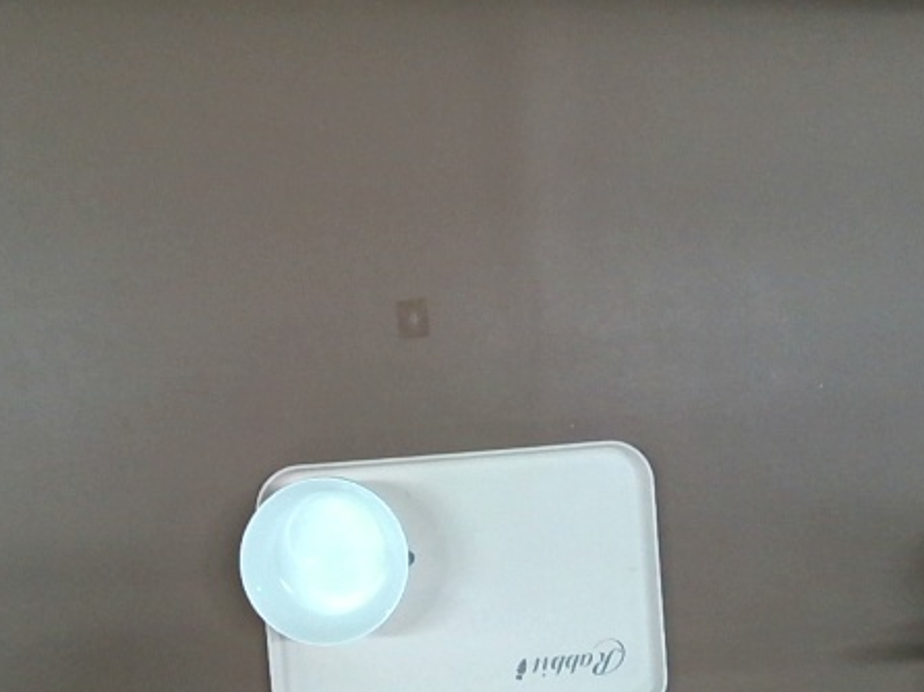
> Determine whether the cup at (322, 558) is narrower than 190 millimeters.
Yes.
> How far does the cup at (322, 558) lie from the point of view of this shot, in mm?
Close to 605 millimeters.
